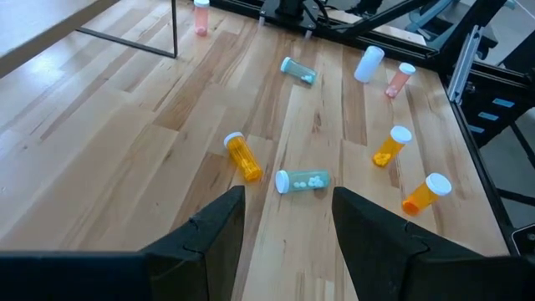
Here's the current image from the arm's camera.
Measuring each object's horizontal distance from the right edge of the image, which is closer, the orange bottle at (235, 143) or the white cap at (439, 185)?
The white cap.
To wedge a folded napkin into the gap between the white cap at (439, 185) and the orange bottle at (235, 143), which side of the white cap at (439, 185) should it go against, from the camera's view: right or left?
Left.
